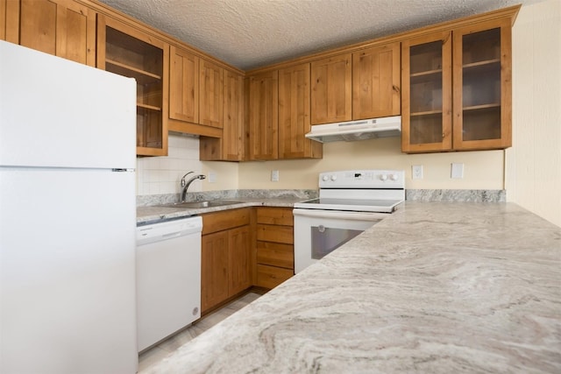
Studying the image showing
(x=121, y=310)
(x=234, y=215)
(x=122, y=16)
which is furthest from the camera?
(x=234, y=215)

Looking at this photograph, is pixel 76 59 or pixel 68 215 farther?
pixel 76 59

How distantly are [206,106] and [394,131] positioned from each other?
1661 mm

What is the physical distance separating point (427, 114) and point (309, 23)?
45.3 inches

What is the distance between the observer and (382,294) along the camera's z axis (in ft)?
1.59

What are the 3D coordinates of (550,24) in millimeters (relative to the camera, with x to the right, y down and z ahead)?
(1928, -1162, 2051)

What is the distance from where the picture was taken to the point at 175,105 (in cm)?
230

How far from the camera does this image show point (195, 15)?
2.11m

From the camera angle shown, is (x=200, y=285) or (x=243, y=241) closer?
(x=200, y=285)

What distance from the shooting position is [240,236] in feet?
8.35

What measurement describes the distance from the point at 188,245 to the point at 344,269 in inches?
63.7

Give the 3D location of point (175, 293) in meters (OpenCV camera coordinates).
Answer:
(-0.70, 0.71, 1.92)

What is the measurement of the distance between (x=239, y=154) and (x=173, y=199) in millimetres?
814

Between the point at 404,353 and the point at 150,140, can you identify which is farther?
the point at 150,140

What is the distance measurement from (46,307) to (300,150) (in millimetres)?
2116

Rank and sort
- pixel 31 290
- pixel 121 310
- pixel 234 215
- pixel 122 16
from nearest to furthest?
pixel 31 290 → pixel 121 310 → pixel 122 16 → pixel 234 215

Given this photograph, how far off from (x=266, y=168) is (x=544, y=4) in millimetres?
2613

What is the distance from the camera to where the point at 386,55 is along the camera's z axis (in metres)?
2.34

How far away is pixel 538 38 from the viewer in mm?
2084

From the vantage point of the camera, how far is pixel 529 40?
2.11m

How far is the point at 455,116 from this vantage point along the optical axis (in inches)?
82.6

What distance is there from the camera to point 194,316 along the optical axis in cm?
208

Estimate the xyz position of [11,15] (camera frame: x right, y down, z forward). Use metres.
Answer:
(-1.34, -0.86, 1.43)
